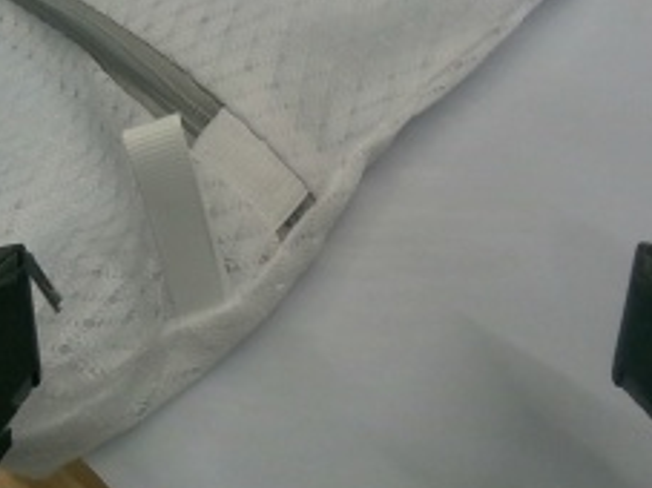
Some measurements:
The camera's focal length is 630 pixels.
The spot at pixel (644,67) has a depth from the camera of 16 cm.
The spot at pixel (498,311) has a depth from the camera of 14 cm.
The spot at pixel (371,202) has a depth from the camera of 15 cm.
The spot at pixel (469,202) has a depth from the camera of 15 cm.
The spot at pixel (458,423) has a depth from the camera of 14 cm.
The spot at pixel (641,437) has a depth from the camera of 13 cm.
